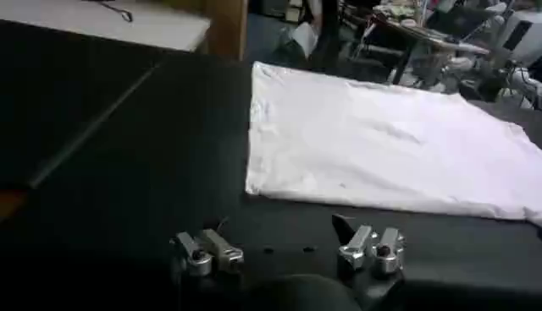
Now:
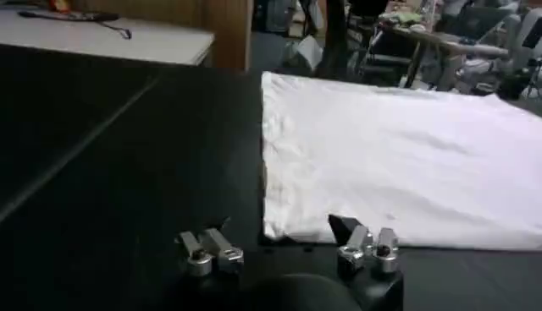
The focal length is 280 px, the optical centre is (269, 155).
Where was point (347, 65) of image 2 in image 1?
[339, 56]
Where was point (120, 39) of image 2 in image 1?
[122, 21]
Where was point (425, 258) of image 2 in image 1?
[364, 214]
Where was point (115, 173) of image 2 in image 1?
[130, 143]
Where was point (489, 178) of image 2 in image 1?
[430, 162]
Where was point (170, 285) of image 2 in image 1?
[177, 221]
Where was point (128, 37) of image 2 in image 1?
[129, 20]
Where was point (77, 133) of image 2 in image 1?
[95, 110]
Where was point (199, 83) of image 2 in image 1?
[197, 69]
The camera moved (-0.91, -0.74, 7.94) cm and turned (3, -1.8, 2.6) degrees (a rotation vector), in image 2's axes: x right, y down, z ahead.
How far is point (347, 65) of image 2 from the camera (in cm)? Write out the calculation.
In image 1: (339, 56)
Lens distortion: small
Without the rotation = (339, 56) rotated by (-3, 1.8, -2.6) degrees = (343, 68)
Disparity in x = 343 - 347 = -4 px, too small to triangulate
Depth by eye ~ 168.2 cm
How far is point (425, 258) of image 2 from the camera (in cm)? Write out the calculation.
In image 1: (364, 214)
Lens distortion: small
Without the rotation = (364, 214) rotated by (-3, 1.8, -2.6) degrees = (378, 226)
Disparity in x = 378 - 425 = -47 px
Pixels from centre = 378 - 269 = 109 px
Depth = (focal length * move right - pixels from centre * move ahead) / disparity = (280 * (-0.91) - 109 * 7.94) / (-47) = (-254.8 - 865.46) / (-47) = -1120.26 / (-47) = 23.8 cm
